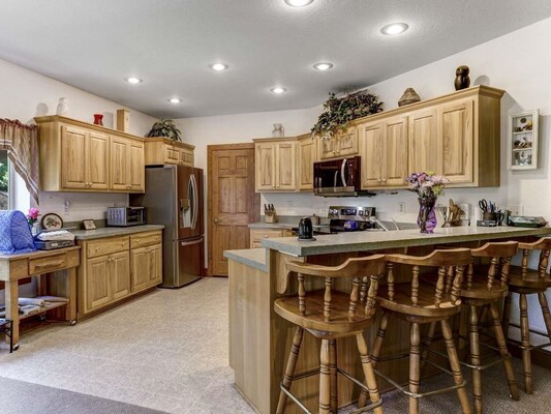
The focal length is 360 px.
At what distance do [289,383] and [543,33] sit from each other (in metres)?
3.20

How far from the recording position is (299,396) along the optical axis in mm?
2077

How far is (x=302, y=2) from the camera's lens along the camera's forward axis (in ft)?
8.18

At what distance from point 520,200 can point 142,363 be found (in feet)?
10.9

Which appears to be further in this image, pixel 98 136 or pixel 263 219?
pixel 263 219

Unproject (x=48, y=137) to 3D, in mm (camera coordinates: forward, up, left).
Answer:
(3663, 746, 2432)

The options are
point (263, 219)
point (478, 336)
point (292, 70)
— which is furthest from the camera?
point (263, 219)

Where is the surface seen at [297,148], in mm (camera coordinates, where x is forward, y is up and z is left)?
(5157, 841, -304)

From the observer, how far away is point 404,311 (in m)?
1.86

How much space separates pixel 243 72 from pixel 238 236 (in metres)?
2.68

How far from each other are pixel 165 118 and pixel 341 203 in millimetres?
3247

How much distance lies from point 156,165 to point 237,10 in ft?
9.89

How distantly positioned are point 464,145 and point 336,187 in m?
1.57

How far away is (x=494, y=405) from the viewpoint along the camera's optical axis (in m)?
2.28

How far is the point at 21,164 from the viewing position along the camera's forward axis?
11.5 feet

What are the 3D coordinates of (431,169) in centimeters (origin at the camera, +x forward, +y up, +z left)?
(336, 35, -142)

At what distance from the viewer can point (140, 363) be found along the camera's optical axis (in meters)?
2.72

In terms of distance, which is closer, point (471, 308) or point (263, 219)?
point (471, 308)

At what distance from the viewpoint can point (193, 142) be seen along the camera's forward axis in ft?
19.5

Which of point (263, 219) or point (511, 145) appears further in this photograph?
point (263, 219)

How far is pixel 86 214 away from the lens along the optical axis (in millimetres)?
4430

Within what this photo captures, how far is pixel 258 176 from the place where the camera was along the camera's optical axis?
534cm

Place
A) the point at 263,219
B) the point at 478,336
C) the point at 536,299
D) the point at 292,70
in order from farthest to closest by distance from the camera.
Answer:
the point at 263,219 > the point at 292,70 > the point at 536,299 > the point at 478,336
